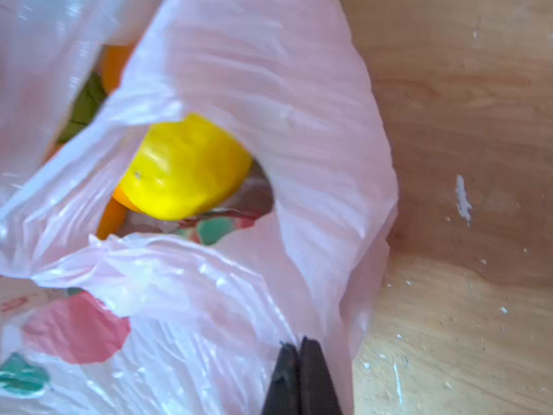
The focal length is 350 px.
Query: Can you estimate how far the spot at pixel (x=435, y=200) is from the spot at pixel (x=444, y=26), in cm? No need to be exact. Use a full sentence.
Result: The Euclidean distance from the spot at pixel (x=444, y=26) to the spot at pixel (x=435, y=200) measures 13 cm.
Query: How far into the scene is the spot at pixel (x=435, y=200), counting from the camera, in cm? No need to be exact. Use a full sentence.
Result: Relative to the camera, the spot at pixel (x=435, y=200) sits at a depth of 23 cm.
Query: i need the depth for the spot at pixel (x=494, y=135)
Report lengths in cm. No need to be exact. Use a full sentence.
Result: The camera is separated from the spot at pixel (x=494, y=135) by 23 cm.
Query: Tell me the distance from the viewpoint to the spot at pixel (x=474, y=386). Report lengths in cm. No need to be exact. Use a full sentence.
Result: The range from the camera to the spot at pixel (x=474, y=386) is 21 cm.
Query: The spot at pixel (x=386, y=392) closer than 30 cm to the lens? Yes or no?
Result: Yes
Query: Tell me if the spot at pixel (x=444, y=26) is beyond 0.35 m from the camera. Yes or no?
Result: No
